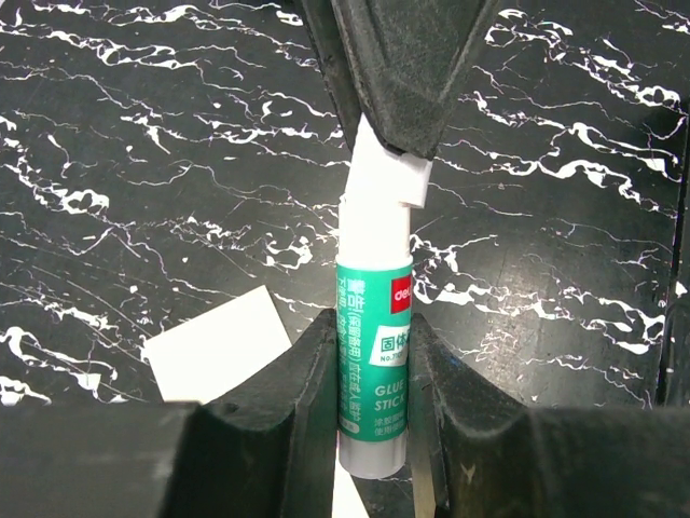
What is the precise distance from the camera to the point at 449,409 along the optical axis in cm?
7.1

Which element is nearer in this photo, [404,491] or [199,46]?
[404,491]

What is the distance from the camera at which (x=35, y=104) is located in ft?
1.542

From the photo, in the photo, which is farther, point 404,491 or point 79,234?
point 79,234

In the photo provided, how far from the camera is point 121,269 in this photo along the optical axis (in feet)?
1.368

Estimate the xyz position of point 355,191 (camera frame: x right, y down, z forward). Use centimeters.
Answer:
(0.3, -1.6, 10.9)

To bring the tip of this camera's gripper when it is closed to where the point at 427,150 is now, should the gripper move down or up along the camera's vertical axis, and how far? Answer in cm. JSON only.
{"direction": "up", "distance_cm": 4.3}

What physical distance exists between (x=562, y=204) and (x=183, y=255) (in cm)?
34.2

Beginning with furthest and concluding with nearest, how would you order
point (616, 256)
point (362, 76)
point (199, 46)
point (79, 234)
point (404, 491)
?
1. point (199, 46)
2. point (79, 234)
3. point (616, 256)
4. point (404, 491)
5. point (362, 76)

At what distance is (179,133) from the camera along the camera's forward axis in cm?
45.4

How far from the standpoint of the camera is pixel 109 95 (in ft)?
1.539

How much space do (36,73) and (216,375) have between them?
0.354m

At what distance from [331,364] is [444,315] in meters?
0.295

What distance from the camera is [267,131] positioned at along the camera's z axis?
1.476ft

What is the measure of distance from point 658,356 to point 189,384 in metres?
0.389

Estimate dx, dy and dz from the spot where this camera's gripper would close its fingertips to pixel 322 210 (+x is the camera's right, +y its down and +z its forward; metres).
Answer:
(-0.028, -0.062, 0.274)

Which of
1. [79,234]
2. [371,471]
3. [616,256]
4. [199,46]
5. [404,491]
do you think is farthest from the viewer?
[199,46]

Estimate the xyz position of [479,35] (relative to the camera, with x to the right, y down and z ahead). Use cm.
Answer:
(2.9, -4.9, 9.9)

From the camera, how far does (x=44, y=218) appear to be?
17.11 inches

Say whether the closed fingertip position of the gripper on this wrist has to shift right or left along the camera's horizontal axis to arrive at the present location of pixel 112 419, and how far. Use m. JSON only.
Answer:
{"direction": "left", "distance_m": 0.026}

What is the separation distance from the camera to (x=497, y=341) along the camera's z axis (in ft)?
1.248

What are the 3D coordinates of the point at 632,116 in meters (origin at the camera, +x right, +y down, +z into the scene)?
(0.283, -0.141, 0.435)

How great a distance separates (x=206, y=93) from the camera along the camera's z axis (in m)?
0.466

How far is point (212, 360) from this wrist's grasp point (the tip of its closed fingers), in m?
0.273

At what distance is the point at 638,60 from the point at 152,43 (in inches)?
19.52
